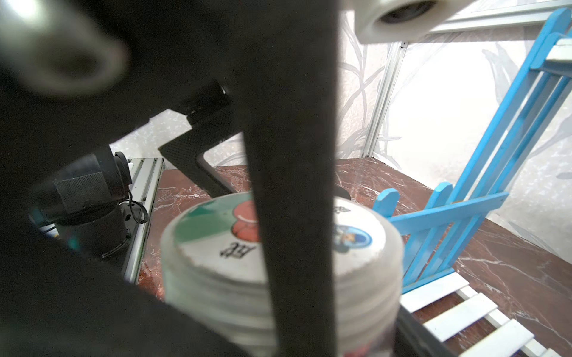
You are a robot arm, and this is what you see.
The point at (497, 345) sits 21.6 centimeters from the camera.
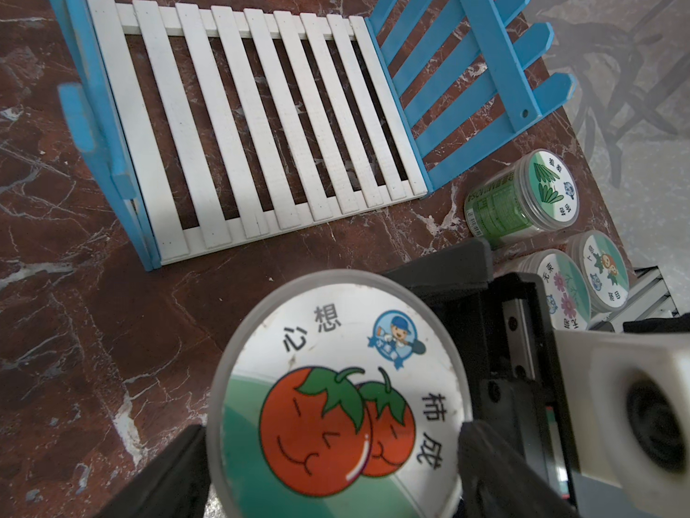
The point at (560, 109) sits 56.3 centimeters from the camera.
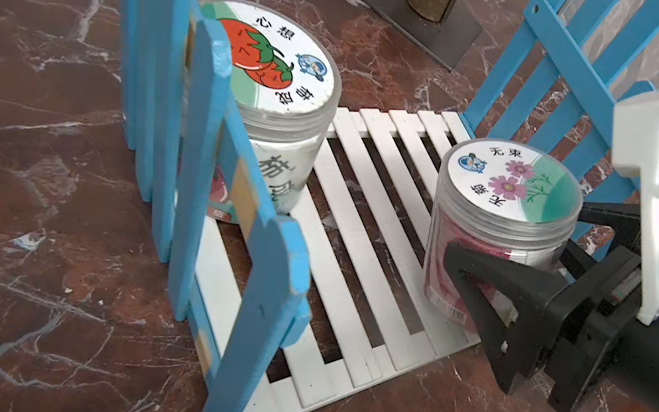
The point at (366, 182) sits 35.6 centimeters from the camera.
